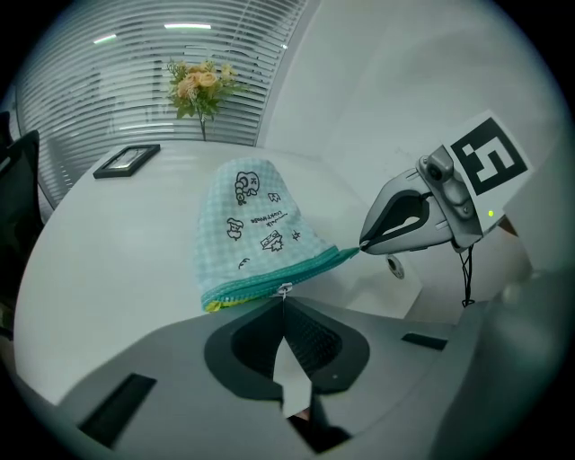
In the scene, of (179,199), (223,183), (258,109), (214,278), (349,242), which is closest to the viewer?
(214,278)

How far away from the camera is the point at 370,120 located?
352mm

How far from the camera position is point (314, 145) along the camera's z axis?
523 mm

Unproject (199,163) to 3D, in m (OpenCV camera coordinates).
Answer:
(-0.204, -0.157, 0.264)

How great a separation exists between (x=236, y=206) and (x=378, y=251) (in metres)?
0.169

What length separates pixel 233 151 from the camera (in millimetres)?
350

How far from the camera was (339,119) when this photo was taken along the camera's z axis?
454mm

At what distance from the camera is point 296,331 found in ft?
0.282

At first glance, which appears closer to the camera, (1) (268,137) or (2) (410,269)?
(2) (410,269)

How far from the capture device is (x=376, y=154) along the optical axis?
1.210 feet

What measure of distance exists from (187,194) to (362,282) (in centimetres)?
30.9

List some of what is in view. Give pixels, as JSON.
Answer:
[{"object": "zip", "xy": [256, 292]}]

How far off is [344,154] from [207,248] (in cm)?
57.4

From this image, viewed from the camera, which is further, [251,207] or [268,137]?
[268,137]

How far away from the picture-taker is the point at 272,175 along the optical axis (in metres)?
0.175

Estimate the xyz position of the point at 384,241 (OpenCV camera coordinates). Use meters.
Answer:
(0.108, 0.012, 0.130)

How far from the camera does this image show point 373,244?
0.140 meters

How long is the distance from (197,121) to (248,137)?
18.3 centimetres
